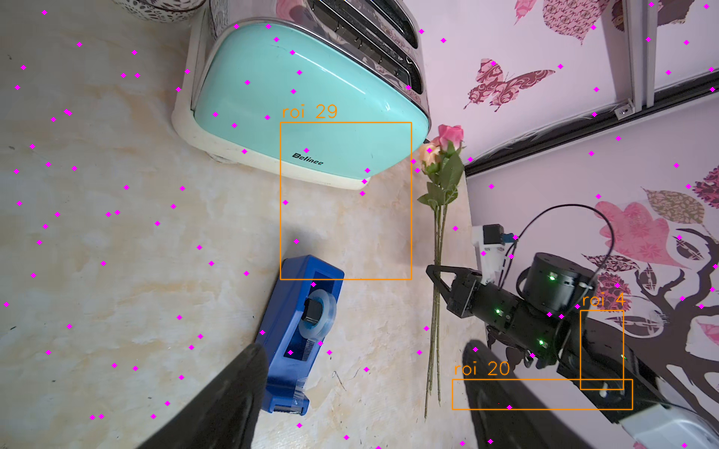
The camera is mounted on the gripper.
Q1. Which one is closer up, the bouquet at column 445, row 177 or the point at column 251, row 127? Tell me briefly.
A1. Looks like the point at column 251, row 127.

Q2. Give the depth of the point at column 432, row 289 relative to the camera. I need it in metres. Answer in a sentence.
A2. The depth is 0.565 m.

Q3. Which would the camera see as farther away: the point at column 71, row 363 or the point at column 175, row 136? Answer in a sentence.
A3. The point at column 175, row 136 is the farther one.

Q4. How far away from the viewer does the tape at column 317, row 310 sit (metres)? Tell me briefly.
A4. 0.280 m, roughly.

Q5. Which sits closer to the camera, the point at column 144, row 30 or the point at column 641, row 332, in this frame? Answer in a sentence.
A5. That would be the point at column 144, row 30.

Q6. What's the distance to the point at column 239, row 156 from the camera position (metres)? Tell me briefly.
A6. Estimated at 0.299 m.

